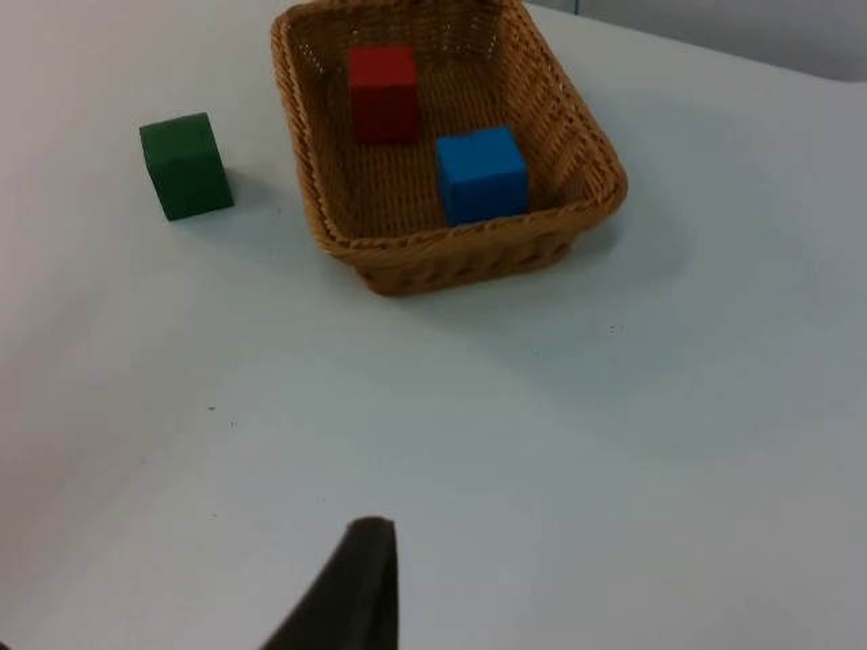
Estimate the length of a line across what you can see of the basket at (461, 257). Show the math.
True span ≈ 19.7 cm
Opposite edges: (295, 162), (582, 100)
Apparent span = sqrt((582 - 295)^2 + (162 - 100)^2) = 294 px
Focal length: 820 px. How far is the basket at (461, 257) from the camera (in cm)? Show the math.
Distance from the camera = focal length * true span / apparent span = 820 * 19.7 / 294 = 54.9 cm
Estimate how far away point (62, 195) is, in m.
0.62
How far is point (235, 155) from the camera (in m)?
0.64
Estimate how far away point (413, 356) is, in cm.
50.4
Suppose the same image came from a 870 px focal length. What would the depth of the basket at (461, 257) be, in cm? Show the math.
Distance from the camera = focal length * true span / apparent span = 870 * 19.7 / 294 = 58.3 cm
